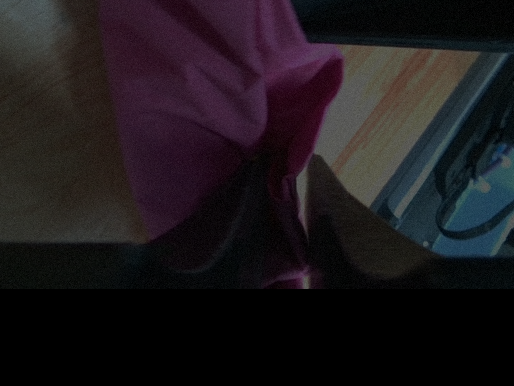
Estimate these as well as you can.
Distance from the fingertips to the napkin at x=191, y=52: 0.066 meters.
